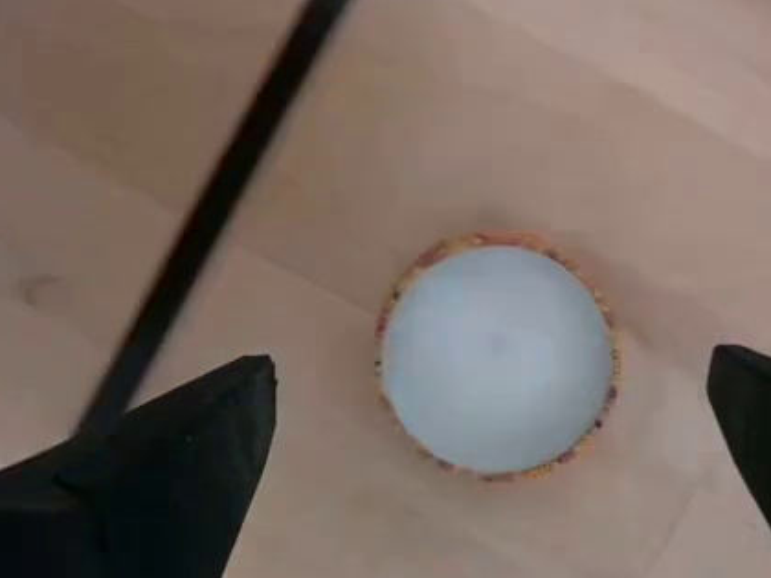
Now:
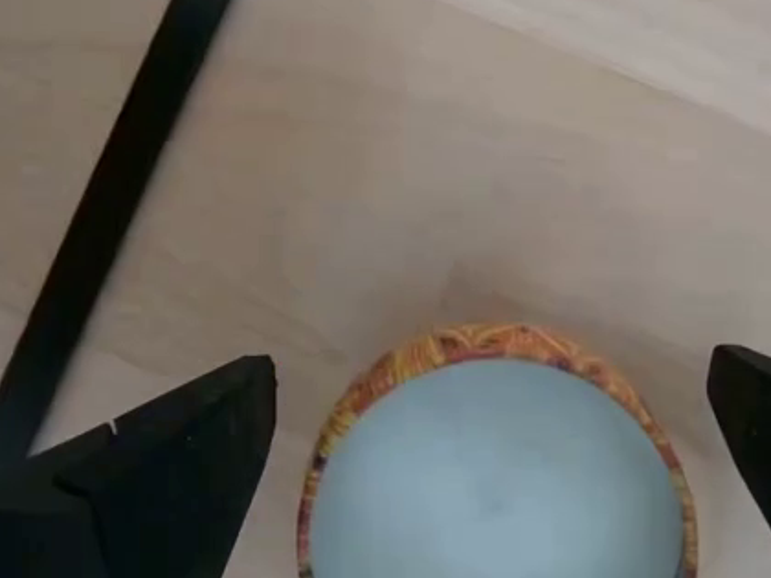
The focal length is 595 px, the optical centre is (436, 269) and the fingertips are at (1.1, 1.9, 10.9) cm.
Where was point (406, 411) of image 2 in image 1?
[453, 276]
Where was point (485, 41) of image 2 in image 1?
[522, 48]
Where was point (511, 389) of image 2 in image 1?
[517, 267]
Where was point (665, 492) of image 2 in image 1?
[603, 341]
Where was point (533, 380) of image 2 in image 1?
[531, 262]
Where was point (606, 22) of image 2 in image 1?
[608, 42]
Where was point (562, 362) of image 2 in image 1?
[551, 254]
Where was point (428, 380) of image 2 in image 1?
[469, 256]
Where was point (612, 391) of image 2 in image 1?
[579, 275]
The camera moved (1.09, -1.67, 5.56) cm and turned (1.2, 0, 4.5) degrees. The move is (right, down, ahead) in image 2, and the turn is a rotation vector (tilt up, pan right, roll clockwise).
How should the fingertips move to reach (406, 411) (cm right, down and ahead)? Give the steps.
Same point in image 1: (453, 276)
Lens distortion: small
Corrected for the turn = (453, 276) rotated by (-1.2, 0, -4.5) degrees = (454, 287)
Parallax in y = 287 - 411 = -124 px
Pixels from centre = 287 - 269 = 18 px
Depth = (focal length * move down - pixels from centre * move ahead) / parallax = (595 * (-1.67) - 18 * 5.56) / (-124) = (-993.65 - 100.08) / (-124) = -1093.73 / (-124) = 8.8 cm
Right of the camera = (x - centre x) * depth / focal length = (406 - 436) * 8.8 / 595 = -0.4 cm
Down from the camera = (y - centre y) * depth / focal length = (411 - 269) * 8.8 / 595 = 2.1 cm
Offset = (right, down, depth) - fingertips = (-0.4, 2.1, 8.8) - (1.1, 1.9, 10.9) = (-1.5, 0.2, -2.1) cm
Between the fingers? yes
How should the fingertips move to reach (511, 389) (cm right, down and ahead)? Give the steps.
Same point in image 1: (517, 267)
Lens distortion: small
Corrected for the turn = (517, 267) rotated by (-1.2, 0, -4.5) degrees = (517, 273)
Parallax in y = 273 - 389 = -116 px
Pixels from centre = 273 - 269 = 4 px
Depth = (focal length * move down - pixels from centre * move ahead) / parallax = (595 * (-1.67) - 4 * 5.56) / (-116) = (-993.65 - 22.24) / (-116) = -1015.89 / (-116) = 8.8 cm
Right of the camera = (x - centre x) * depth / focal length = (511 - 436) * 8.8 / 595 = 1.1 cm
Down from the camera = (y - centre y) * depth / focal length = (389 - 269) * 8.8 / 595 = 1.8 cm
Offset = (right, down, depth) - fingertips = (1.1, 1.8, 8.8) - (1.1, 1.9, 10.9) = (0.0, -0.1, -2.1) cm
Between the fingers? yes
